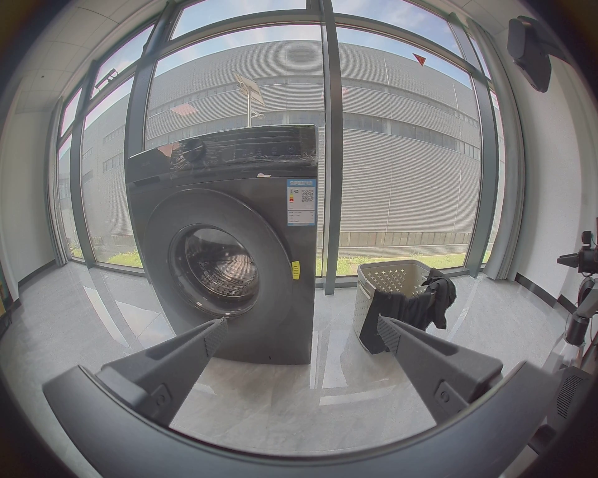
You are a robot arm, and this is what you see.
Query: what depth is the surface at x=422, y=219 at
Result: 104.7 centimeters
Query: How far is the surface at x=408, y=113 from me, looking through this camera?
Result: 79.7 centimeters
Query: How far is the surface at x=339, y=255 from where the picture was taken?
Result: 112.4 centimeters
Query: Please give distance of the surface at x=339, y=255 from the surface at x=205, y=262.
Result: 86.9 centimeters
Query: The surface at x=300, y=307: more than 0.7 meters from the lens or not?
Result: nope
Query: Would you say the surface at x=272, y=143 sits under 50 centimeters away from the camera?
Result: yep
